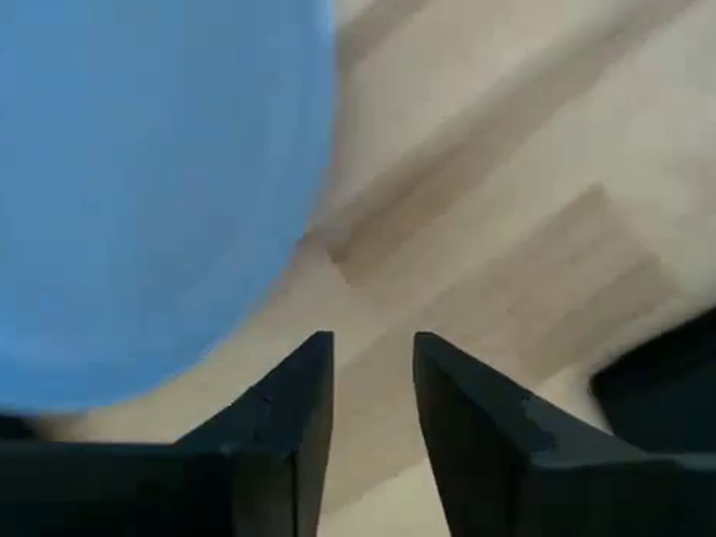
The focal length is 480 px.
the point at (67, 279) camera depth:
17.7 cm
the point at (488, 484) to the point at (146, 176) dist:
15.0 cm
viewer distance to the point at (470, 124):
15.8 cm
